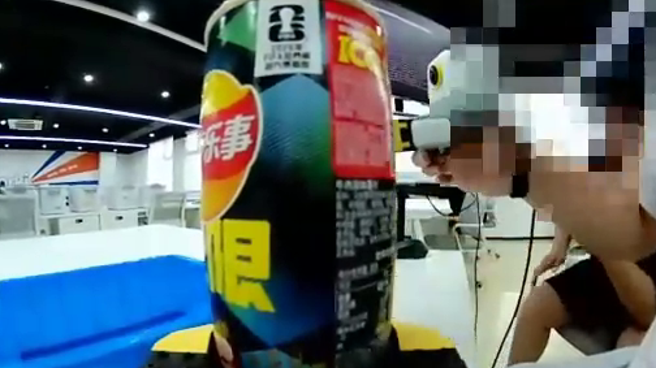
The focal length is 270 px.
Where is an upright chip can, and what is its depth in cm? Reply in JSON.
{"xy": [301, 232], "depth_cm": 6.7}
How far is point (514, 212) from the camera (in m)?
3.28
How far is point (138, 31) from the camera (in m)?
2.35
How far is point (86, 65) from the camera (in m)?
2.60
